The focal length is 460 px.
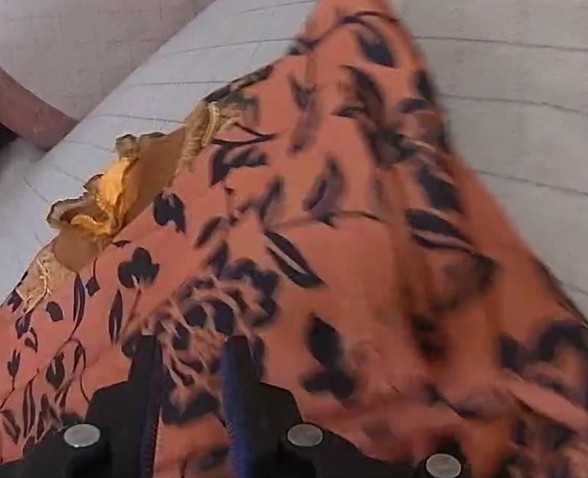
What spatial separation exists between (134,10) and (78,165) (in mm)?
169

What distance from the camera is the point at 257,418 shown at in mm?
88

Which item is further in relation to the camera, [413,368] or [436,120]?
[436,120]

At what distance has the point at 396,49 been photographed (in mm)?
175

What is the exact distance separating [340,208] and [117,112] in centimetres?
31.5

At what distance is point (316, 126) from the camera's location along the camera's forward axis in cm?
18.5

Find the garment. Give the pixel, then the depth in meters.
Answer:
(361, 262), 0.149 meters

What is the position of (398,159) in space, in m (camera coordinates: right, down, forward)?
(0.039, -0.028, 0.161)

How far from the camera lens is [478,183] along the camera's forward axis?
16.3 cm

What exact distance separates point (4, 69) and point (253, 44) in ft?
1.054

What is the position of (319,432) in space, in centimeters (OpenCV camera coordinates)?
(0.6, 3.7, 8.2)

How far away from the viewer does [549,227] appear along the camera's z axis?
0.153 metres

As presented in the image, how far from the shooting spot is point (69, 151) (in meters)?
0.433

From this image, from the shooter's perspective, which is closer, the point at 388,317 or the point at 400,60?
the point at 388,317

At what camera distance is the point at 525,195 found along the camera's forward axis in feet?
0.534

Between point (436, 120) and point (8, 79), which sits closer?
point (436, 120)

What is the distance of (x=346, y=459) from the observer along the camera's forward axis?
0.075 metres

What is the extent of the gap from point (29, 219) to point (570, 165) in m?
0.466
